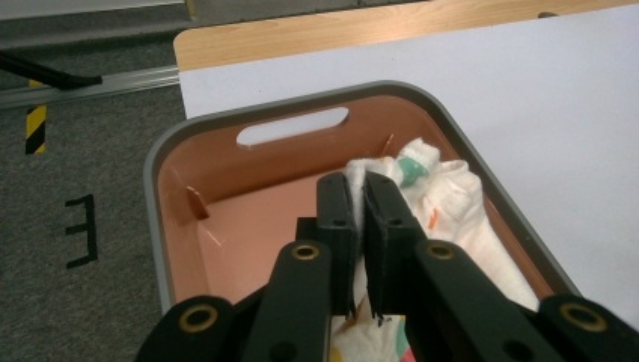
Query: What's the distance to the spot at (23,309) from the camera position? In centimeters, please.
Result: 75.6 cm
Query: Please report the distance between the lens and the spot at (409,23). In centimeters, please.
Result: 45.5 cm
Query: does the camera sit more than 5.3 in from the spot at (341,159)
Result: Yes
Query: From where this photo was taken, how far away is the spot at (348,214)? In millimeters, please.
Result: 87 mm
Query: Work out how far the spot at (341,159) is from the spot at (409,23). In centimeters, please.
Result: 28.5 cm
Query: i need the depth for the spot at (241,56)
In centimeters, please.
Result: 38.6 cm
